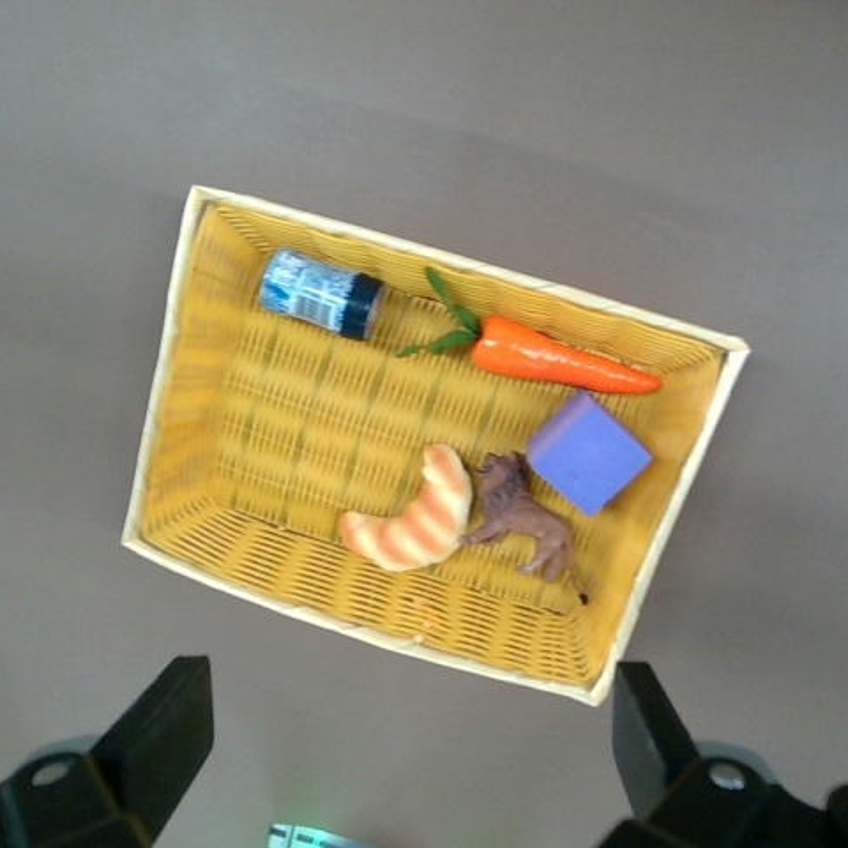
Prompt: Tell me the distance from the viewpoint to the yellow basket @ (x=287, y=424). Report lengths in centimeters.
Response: That's 55.2 cm.

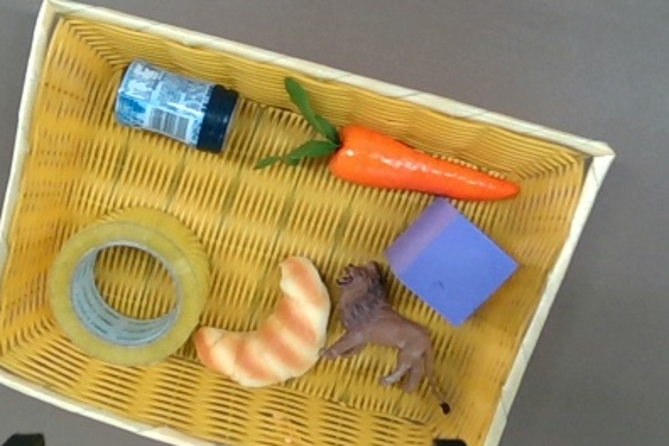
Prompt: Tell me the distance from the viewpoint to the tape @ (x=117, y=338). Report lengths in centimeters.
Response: That's 49.0 cm.

